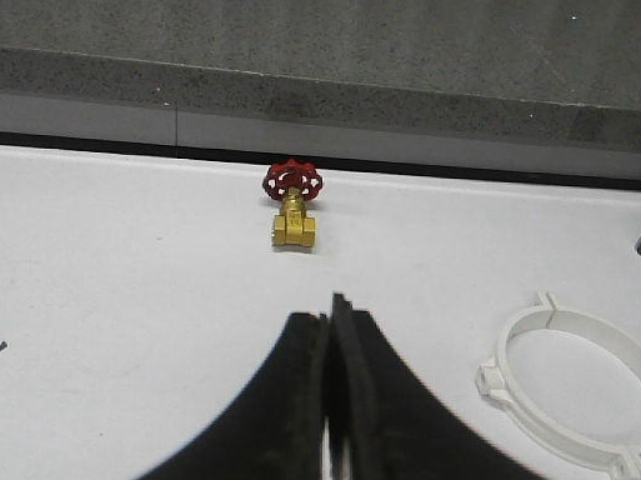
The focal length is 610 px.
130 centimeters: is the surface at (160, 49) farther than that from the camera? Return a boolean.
false
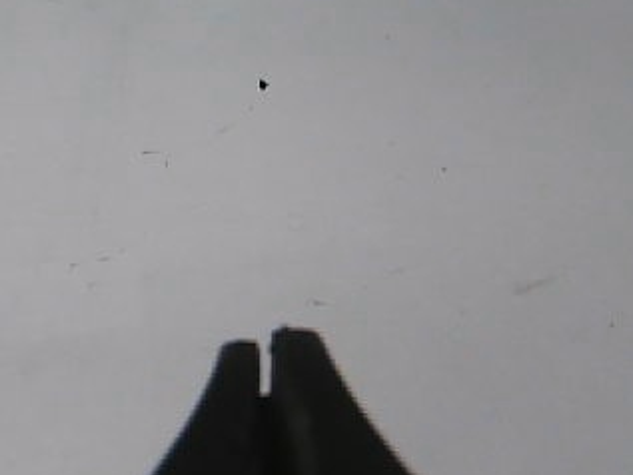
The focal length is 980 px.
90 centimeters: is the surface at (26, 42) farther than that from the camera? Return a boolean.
false
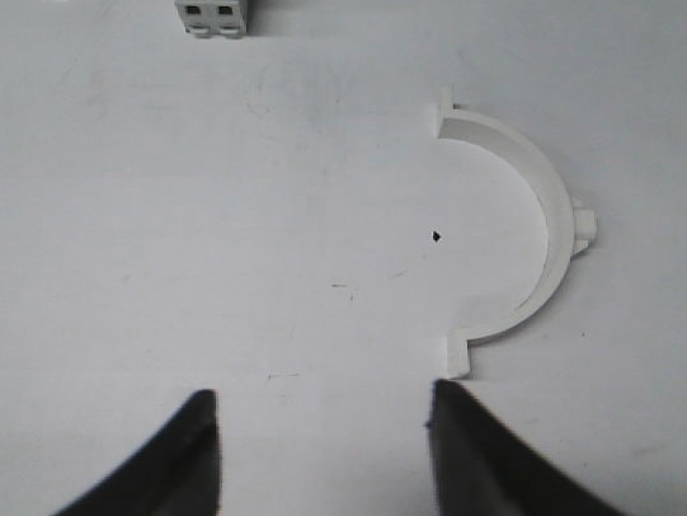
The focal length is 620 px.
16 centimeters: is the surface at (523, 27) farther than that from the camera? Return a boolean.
true
